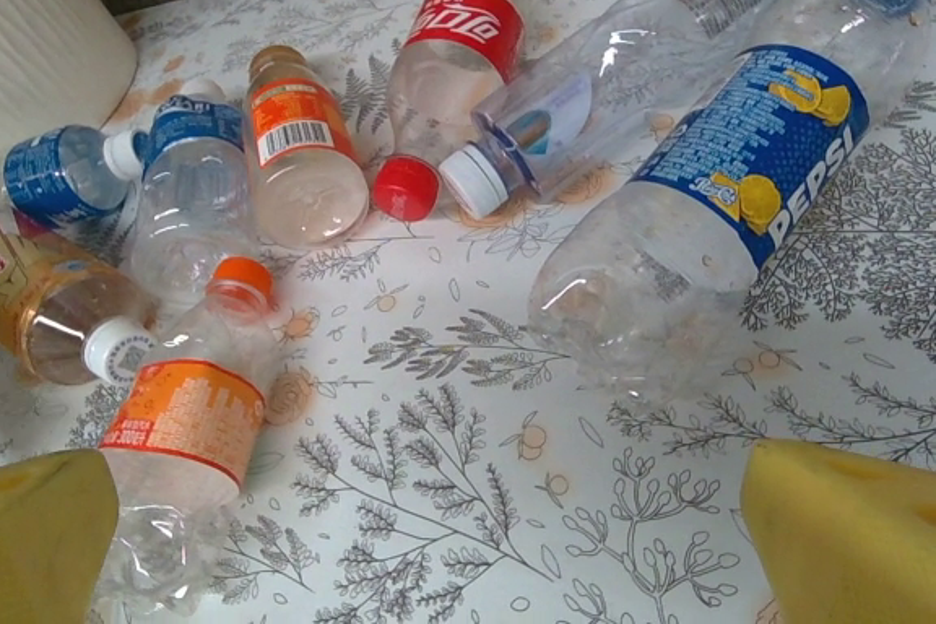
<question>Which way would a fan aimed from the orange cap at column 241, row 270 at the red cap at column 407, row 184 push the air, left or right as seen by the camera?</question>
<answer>right</answer>
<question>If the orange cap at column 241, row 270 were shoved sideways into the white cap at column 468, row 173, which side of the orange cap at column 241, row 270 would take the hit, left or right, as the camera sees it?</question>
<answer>right</answer>
